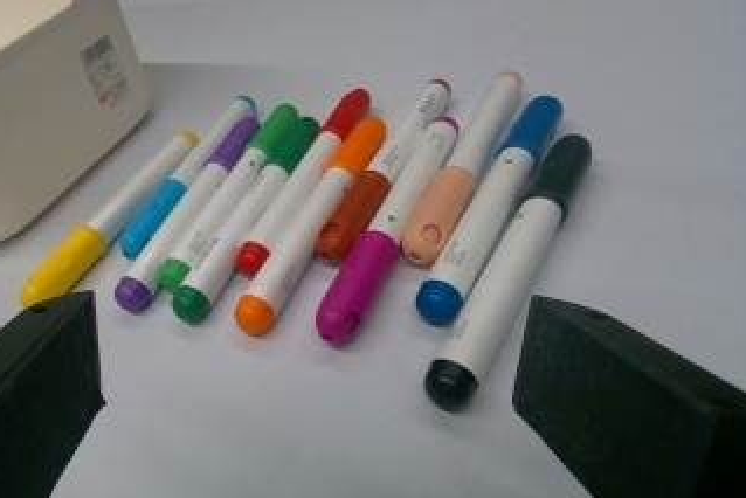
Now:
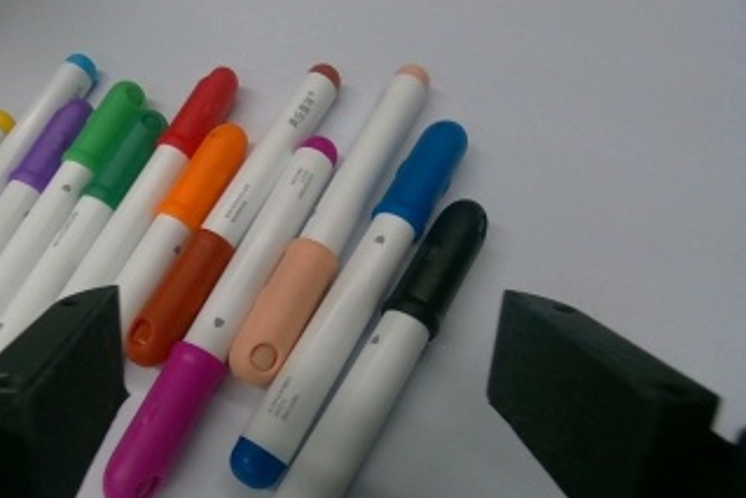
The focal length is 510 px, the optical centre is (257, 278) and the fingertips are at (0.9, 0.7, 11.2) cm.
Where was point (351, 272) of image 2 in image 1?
[491, 181]
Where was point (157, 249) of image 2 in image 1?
[332, 186]
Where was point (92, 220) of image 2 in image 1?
[277, 177]
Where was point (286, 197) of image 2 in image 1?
[427, 149]
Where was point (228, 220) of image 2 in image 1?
[385, 165]
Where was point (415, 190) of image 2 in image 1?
[530, 132]
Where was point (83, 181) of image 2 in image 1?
[262, 159]
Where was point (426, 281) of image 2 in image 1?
[552, 180]
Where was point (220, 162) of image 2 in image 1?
[370, 136]
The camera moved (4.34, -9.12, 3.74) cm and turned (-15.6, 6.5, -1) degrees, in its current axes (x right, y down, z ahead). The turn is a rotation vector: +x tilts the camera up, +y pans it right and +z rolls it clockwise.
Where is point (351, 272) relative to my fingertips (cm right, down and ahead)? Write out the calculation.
In image 1: (491, 181)
Lens distortion: small
Corrected for the turn = (491, 181) rotated by (15.6, -6.5, 1) degrees = (445, 38)
Disparity in y = 38 - 272 = -234 px
Pixels from centre = 38 - 278 = -240 px
Depth = (focal length · move down - pixels from centre · move ahead) / disparity = (510 · (-9.12) - (-240) · 3.74) / (-234) = (-4651.2 - (-897.6)) / (-234) = -3753.6 / (-234) = 16.0 cm
Right of the camera = (x - centre x) · depth / focal length = (351 - 257) · 16.0 / 510 = 2.9 cm
Down from the camera = (y - centre y) · depth / focal length = (272 - 278) · 16.0 / 510 = -0.2 cm
From the fingertips = (right, down, depth) - fingertips = (2.9, -0.2, 16.0) - (0.9, 0.7, 11.2) = (2.0, -0.9, 4.8) cm
If I closed now, would that point be between the fingertips? no
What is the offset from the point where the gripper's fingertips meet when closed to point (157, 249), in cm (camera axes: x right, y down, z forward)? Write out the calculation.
In image 1: (332, 186)
Lens distortion: small
Corrected for the turn = (332, 186) rotated by (15.6, -6.5, 1) degrees = (280, 34)
Disparity in y = 34 - 249 = -215 px
Pixels from centre = 34 - 278 = -244 px
Depth = (focal length · move down - pixels from centre · move ahead) / disparity = (510 · (-9.12) - (-244) · 3.74) / (-215) = (-4651.2 - (-912.56)) / (-215) = -3738.64 / (-215) = 17.4 cm
Right of the camera = (x - centre x) · depth / focal length = (157 - 257) · 17.4 / 510 = -3.4 cm
Down from the camera = (y - centre y) · depth / focal length = (249 - 278) · 17.4 / 510 = -1.0 cm
From the fingertips = (right, down, depth) - fingertips = (-3.4, -1.0, 17.4) - (0.9, 0.7, 11.2) = (-4.3, -1.7, 6.2) cm
If I closed now, would that point be between the fingertips? no
